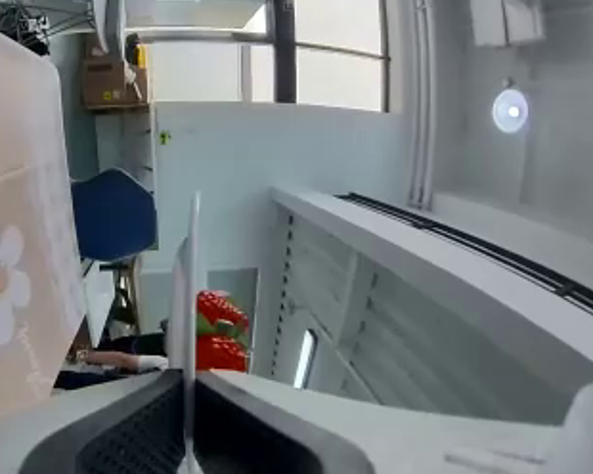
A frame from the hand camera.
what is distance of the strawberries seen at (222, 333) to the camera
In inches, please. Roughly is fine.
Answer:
5
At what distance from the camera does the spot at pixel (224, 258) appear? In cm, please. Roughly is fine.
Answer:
404
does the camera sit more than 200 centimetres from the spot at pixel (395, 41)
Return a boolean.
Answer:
True
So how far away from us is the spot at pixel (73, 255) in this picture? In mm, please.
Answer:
531
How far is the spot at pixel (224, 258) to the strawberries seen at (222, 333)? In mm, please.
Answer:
4037
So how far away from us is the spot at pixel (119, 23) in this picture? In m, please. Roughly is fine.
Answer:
0.83
